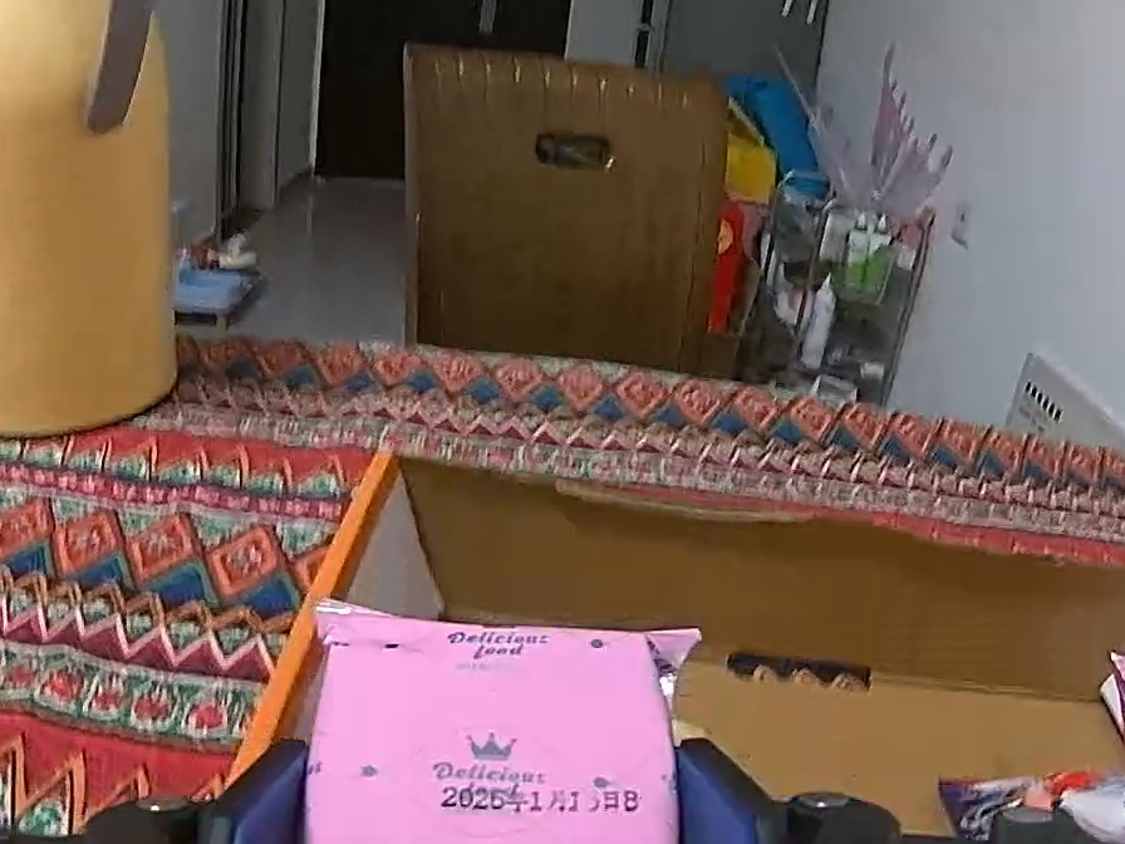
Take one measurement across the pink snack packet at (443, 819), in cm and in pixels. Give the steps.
Real size ≈ 5.5 cm
Opposite edges: (303, 815), (679, 826)
Size in pixels = √((679 - 303)² + (826 - 815)²) = 376 px
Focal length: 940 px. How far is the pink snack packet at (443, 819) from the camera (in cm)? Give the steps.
Depth = focal length · real size / size in pixels = 940 · 5.5 / 376 = 13.8 cm
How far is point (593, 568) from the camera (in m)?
0.329
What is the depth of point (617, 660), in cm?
15.7
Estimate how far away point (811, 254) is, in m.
1.856
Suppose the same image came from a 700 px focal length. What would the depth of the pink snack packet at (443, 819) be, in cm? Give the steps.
Depth = focal length · real size / size in pixels = 700 · 5.5 / 376 = 10.2 cm
